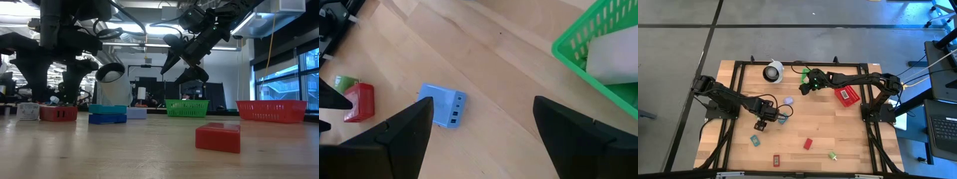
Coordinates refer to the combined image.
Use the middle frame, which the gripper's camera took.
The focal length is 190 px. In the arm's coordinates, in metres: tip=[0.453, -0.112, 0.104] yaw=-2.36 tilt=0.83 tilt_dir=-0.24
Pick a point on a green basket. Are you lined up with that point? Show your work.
Green basket: at (610, 56)
Going straight down, the gripper lands at: (531, 119)
Gap right in the image ≈ 0.075 m
Gap up in the image ≈ 0.044 m
Image right, in the arm's axes = (cos(yaw), sin(yaw)) = (cos(-2.36), sin(-2.36)) = (-0.710, -0.704)
Image up, in the arm's axes = (-sin(yaw), cos(yaw)) = (0.704, -0.710)
Move = gap right × image right + gap up × image up = 0.075 × (-0.710, -0.704) + 0.044 × (0.704, -0.710) = (-0.022, -0.084) m
New position = tip + move = (0.453, -0.112) + (-0.022, -0.084) = (0.431, -0.196) m
Length of the move = √((-0.022)² + (-0.084)²) = 0.087 m
Lined up (within 0.02 m)? 0.087 ≥ 0.02, so no
